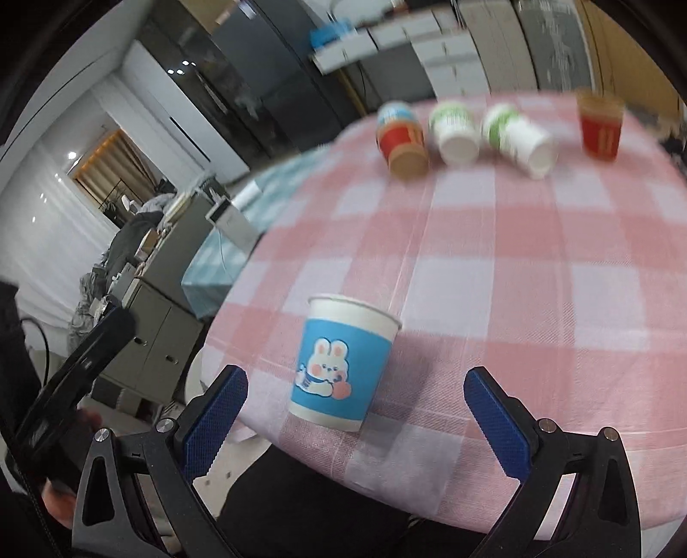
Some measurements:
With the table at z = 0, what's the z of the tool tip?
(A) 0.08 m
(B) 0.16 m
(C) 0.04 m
(A)
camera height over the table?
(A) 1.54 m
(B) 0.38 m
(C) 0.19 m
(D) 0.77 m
(C)
